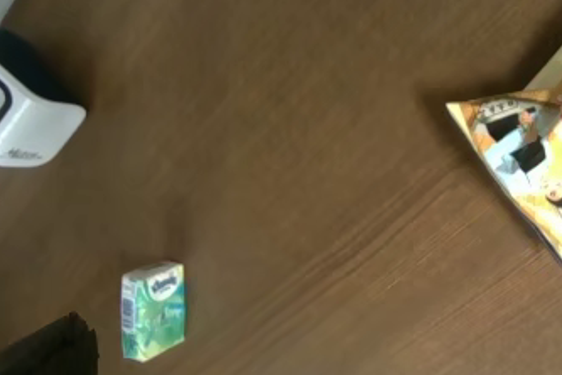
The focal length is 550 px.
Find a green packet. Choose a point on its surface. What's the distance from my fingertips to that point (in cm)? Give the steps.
Where the fingertips would meet: pixel (353, 349), depth ≈ 9.5 cm
Green packet: pixel (154, 299), depth ≈ 47.1 cm
Forward = object depth - fingertip depth = 47.1 - 9.5 = 37.6 cm
Right of the fingertips ≈ -17.3 cm
Down from the fingertips ≈ 9.6 cm
Straight-line distance = √(forward² + right² + down²) = √(37.6² + (-17.3)² + 9.6²) = 42.5 cm
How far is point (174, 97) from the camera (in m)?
0.48
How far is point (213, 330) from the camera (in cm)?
49.9
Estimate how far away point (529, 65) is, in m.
0.38
